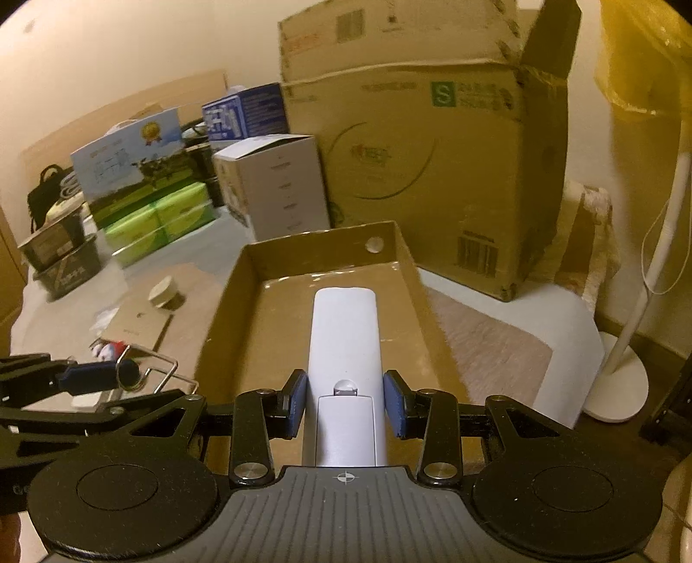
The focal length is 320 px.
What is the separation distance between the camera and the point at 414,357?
1.042 ft

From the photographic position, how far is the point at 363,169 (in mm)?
418

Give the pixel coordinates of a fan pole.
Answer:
(658,251)

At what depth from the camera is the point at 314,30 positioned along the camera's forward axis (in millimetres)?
340

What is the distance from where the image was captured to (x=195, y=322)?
0.414m

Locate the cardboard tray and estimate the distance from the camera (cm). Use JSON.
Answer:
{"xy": [242, 277], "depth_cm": 40.2}

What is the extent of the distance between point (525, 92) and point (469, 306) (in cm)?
25.0

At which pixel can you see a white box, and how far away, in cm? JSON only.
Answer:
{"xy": [281, 186], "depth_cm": 45.3}

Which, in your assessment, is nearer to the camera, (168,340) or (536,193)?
(536,193)

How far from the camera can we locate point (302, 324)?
38.1 cm

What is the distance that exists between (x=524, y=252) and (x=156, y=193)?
0.737 metres

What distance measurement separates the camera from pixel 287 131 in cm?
54.5

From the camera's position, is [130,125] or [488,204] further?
[130,125]

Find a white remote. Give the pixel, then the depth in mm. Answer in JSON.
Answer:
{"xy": [344, 347], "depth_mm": 146}

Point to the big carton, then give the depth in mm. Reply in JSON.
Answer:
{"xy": [433, 165], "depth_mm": 336}

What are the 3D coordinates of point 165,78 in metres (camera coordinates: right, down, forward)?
(-1.008, -1.244, 1.293)

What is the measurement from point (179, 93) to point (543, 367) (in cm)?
201.0

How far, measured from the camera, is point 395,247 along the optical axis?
17.50 inches

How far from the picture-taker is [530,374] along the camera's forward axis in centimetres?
27.5

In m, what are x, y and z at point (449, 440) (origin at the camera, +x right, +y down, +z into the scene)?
(0.025, 0.033, 0.069)

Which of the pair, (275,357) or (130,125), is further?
(130,125)

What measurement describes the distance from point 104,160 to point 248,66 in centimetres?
128.8
